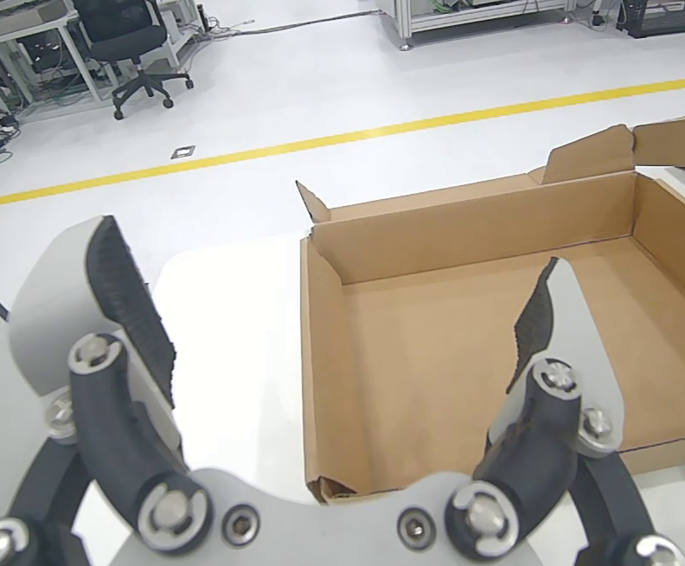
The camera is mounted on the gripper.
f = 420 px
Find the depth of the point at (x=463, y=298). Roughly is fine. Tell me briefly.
Looks like 0.38m.
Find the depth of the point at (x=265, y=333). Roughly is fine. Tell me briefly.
Looks like 0.41m.
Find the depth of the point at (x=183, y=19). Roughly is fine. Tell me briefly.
Looks like 3.53m.
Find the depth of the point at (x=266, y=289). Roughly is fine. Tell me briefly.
Looks like 0.45m.
